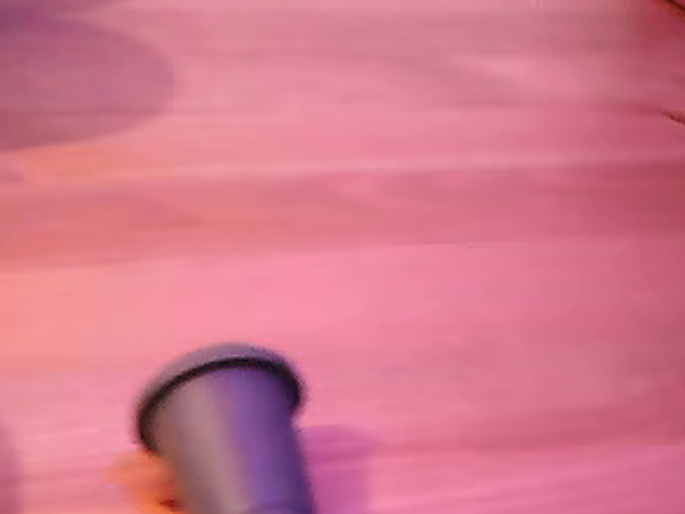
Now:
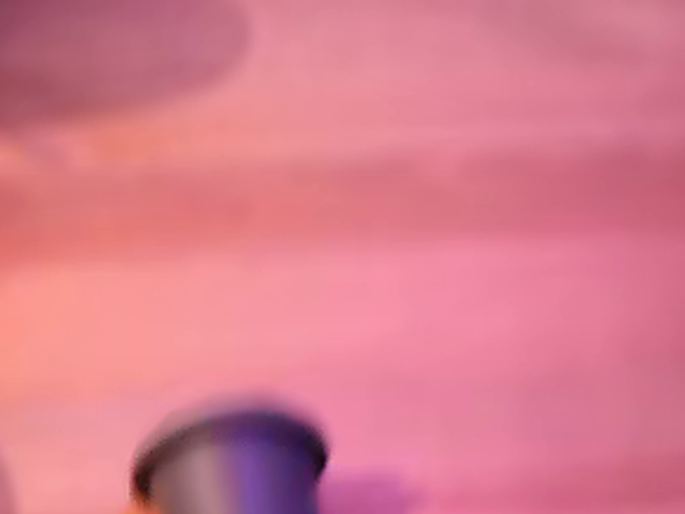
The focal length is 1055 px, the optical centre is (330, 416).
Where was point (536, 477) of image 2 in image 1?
[471, 427]
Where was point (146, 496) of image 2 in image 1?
[144, 434]
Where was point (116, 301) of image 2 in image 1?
[84, 295]
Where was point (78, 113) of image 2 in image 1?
[27, 141]
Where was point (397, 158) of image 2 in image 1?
[321, 179]
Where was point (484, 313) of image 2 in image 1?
[412, 301]
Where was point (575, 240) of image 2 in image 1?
[483, 244]
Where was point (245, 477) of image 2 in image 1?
[239, 409]
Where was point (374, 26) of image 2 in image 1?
[287, 73]
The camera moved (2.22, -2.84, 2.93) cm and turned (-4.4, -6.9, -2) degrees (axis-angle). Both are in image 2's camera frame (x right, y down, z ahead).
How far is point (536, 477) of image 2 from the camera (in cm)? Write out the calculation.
Same point in image 1: (471, 427)
Lens distortion: small
With the camera's turn undone = (471, 427) rotated by (4.4, 6.9, 2) degrees = (604, 352)
Parallax in y = 352 - 477 = -125 px
Pixels from centre = 352 - 416 = -64 px
Depth = (focal length * move down - pixels from centre * move ahead) / parallax = (1055 * (-2.84) - (-64) * 2.93) / (-125) = (-2996.2 - (-187.52)) / (-125) = -2808.68 / (-125) = 22.5 cm
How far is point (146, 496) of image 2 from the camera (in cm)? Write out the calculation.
Same point in image 1: (144, 434)
Lens distortion: small
With the camera's turn undone = (144, 434) rotated by (4.4, 6.9, 2) degrees = (274, 349)
Parallax in y = 349 - 496 = -147 px
Pixels from centre = 349 - 416 = -67 px
Depth = (focal length * move down - pixels from centre * move ahead) / parallax = (1055 * (-2.84) - (-67) * 2.93) / (-147) = (-2996.2 - (-196.31)) / (-147) = -2799.89 / (-147) = 19.0 cm
